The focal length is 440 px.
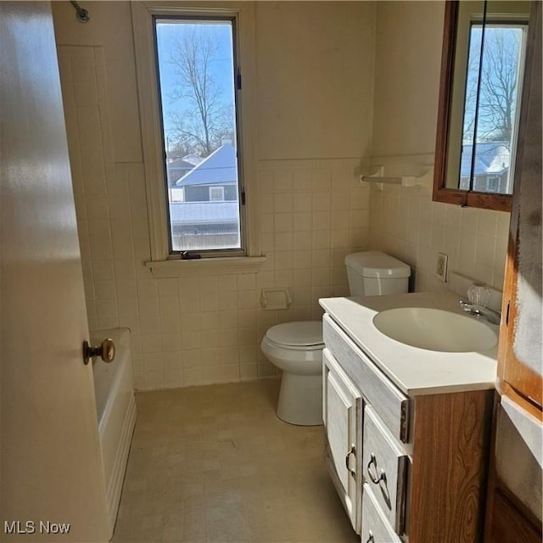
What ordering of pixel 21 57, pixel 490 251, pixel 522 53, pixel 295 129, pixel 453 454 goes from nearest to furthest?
pixel 21 57
pixel 453 454
pixel 522 53
pixel 490 251
pixel 295 129

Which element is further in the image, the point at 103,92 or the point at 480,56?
the point at 103,92

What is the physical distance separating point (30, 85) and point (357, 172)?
2149mm

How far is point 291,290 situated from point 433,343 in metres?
1.27

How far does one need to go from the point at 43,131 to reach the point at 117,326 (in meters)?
1.96

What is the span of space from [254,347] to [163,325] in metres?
0.58

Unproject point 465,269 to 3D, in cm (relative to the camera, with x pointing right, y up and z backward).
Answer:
(77, 1, -176)

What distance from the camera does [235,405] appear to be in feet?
8.45

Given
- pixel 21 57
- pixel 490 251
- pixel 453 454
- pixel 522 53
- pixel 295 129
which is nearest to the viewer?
pixel 21 57

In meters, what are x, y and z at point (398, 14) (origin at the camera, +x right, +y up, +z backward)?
(0.64, 1.29, -2.23)

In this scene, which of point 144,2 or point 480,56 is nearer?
point 480,56

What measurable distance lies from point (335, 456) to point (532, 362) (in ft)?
3.32

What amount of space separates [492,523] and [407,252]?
1393 mm

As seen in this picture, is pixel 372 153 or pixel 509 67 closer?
pixel 509 67

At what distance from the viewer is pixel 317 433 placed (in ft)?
7.45

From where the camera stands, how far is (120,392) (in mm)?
2150

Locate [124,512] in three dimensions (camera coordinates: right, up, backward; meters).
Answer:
(-0.59, -0.97, -1.78)

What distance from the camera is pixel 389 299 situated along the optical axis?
5.64ft

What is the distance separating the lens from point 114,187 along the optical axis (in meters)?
2.49

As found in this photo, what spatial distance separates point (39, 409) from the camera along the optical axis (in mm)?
747

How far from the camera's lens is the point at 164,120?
2.48 m

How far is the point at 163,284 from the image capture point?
8.65 ft

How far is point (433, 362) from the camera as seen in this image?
1.15 meters
